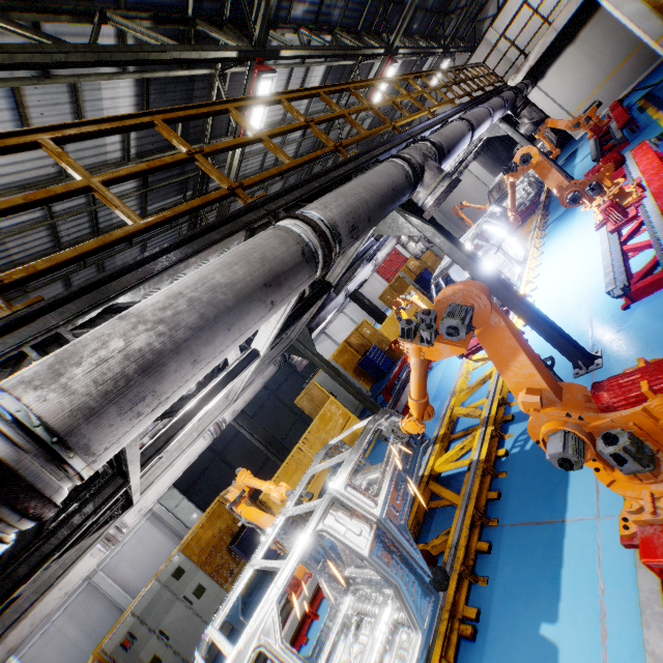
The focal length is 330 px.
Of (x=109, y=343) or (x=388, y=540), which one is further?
(x=388, y=540)

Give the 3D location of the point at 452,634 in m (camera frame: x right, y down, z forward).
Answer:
(1.17, 2.93, 3.21)

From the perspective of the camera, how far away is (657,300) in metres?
4.23

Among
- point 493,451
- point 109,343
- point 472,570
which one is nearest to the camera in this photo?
point 109,343

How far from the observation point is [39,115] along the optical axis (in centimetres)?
576

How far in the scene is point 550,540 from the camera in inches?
124

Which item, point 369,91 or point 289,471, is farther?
point 369,91

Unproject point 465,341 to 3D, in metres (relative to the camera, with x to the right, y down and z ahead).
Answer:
(0.97, 0.07, 2.39)

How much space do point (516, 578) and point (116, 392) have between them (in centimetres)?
385

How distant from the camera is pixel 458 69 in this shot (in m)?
11.0

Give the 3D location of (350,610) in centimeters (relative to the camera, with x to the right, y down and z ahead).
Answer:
(24, 351, 417)

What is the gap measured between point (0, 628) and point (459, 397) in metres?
7.08

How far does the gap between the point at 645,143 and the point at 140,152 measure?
11.0 metres

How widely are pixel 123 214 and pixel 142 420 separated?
1.76m

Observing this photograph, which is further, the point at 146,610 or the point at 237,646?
the point at 146,610

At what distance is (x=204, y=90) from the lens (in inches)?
323

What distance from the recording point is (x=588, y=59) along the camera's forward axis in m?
14.6

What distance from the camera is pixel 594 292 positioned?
555 centimetres

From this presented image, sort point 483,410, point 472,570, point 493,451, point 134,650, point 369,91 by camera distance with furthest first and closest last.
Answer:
point 369,91, point 134,650, point 483,410, point 493,451, point 472,570

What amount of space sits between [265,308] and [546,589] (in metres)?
3.41

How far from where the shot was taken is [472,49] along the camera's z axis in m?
21.4

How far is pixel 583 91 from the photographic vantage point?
15.2 m

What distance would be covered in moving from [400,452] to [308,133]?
14.3 m
